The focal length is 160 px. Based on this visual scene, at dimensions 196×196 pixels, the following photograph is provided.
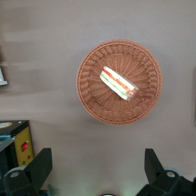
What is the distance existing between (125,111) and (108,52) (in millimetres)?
224

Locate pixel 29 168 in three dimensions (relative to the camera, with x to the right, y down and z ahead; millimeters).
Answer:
(-49, 51, 118)

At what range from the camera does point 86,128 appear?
642 mm

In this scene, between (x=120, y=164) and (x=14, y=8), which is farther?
(x=120, y=164)

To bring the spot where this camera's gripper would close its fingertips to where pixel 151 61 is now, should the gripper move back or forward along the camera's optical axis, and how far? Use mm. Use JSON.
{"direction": "forward", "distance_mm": 345}

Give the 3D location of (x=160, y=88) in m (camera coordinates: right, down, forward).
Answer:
(0.214, -0.031, 0.525)

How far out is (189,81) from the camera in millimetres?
566

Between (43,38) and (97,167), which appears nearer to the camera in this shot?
(43,38)

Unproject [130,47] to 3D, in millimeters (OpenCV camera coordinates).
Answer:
(108, -166, 516)

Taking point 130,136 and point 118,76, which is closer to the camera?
point 118,76

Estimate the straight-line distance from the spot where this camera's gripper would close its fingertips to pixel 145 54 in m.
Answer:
0.428

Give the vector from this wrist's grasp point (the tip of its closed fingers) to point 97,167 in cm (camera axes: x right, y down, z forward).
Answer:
(-0.6, 24.2, 51.2)

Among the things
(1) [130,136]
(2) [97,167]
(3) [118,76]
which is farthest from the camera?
(2) [97,167]

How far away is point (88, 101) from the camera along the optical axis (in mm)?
580

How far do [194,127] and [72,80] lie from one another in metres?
0.513

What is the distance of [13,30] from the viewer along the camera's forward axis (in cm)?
58.9

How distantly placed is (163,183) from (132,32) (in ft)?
1.788

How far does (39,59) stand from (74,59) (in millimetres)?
133

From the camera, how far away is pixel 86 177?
0.691 m

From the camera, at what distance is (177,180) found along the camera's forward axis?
0.094 meters

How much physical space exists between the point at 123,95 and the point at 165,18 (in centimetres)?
31.5

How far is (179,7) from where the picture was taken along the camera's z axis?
518 mm

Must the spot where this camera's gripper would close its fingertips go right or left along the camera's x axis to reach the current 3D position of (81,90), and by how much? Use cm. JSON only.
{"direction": "left", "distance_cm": 6.0}

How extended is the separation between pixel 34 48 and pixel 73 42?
0.147m

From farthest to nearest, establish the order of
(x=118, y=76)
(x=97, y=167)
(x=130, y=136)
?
1. (x=97, y=167)
2. (x=130, y=136)
3. (x=118, y=76)

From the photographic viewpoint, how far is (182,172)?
25.35 inches

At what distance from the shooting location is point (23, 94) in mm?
636
